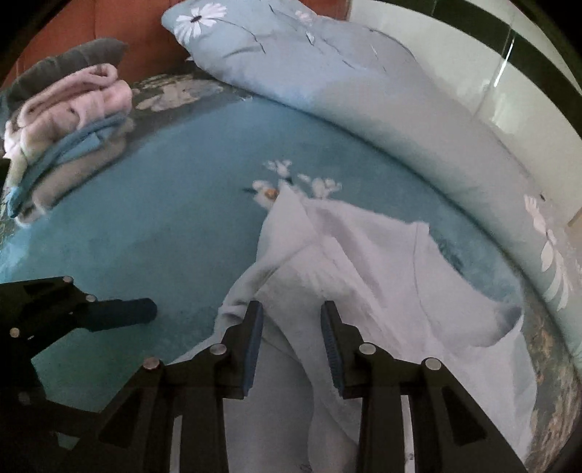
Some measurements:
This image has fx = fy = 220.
[request] depth from camera for point (261, 237)
Report lengths in centimetres. A rough figure will do. Number only.
[reply] 16
[request] Let me know the depth of point (304, 289). Report lengths in centimetres. A rough figure will do. Number only.
[reply] 13
[request] Which of these is closer to the viewer: point (385, 373) or point (380, 91)?
[reply] point (385, 373)
[request] Does point (351, 221) fall at a range of less than 40 centimetres from the camera?
[reply] Yep
[request] please estimate depth for point (468, 218)
Report lengths in centimetres. A rough figure will do. Number only.
[reply] 24
